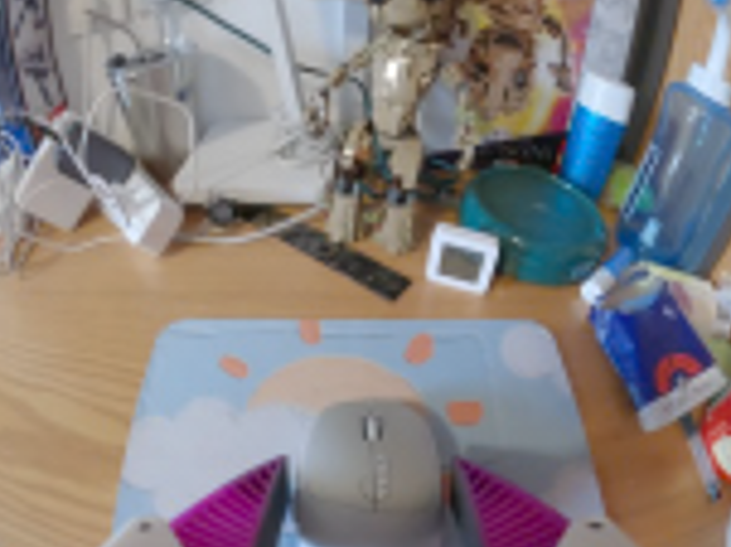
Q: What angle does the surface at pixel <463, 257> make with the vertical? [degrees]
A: 1
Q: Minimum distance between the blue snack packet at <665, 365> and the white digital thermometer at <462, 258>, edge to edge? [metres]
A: 0.08
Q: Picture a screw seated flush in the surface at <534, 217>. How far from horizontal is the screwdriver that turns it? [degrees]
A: 81
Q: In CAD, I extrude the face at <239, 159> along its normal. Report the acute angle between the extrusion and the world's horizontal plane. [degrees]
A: 87
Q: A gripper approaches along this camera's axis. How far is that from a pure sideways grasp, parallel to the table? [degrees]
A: 45
